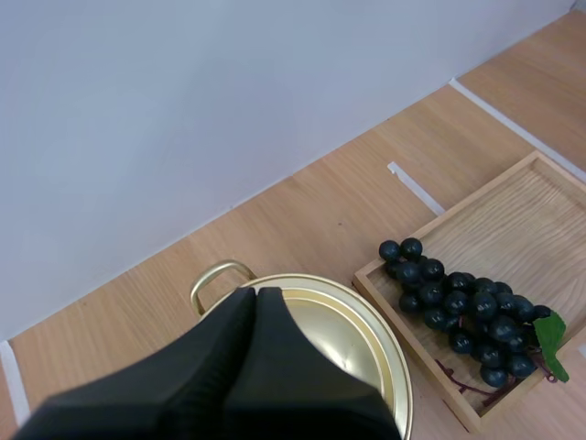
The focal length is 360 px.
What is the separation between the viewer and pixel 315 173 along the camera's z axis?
0.431 metres

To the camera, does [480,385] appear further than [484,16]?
No

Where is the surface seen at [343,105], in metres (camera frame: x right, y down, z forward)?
(0.049, -0.126, 0.396)

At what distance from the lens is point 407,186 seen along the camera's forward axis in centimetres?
41.5

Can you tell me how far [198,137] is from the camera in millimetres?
307

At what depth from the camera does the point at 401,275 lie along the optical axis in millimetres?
318

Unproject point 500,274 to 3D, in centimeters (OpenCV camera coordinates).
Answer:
(19.8, 5.5, 34.9)

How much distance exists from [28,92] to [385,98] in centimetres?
35.6

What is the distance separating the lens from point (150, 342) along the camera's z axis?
1.129 feet

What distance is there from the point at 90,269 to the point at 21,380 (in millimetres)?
119

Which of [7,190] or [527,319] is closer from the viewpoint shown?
[7,190]

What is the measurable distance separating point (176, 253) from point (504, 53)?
1.746ft

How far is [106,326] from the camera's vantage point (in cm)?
35.4

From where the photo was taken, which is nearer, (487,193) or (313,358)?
(313,358)

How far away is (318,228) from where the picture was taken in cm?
39.5

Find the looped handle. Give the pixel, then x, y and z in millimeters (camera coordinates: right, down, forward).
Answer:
(221, 266), at (-62, 37, 281)

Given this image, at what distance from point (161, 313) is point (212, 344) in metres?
0.310

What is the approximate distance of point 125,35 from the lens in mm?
213
